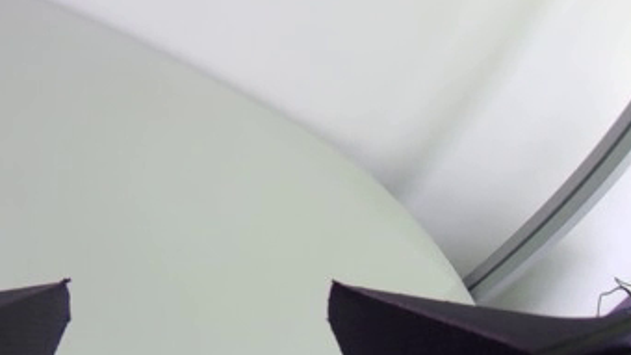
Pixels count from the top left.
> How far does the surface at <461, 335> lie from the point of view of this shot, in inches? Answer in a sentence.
In camera coordinates, the surface at <461, 335> has a depth of 2.7 in.
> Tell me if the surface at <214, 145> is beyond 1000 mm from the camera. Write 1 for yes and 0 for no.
0
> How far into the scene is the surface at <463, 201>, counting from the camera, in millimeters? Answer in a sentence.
The surface at <463, 201> has a depth from the camera of 927 mm.
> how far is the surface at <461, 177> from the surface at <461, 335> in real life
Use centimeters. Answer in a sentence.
The 3D distance between the surface at <461, 335> and the surface at <461, 177> comes to 87.7 cm.
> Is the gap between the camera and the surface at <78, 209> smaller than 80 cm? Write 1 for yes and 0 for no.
1
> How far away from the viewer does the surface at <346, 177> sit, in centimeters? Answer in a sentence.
The distance from the camera to the surface at <346, 177> is 77.5 cm.
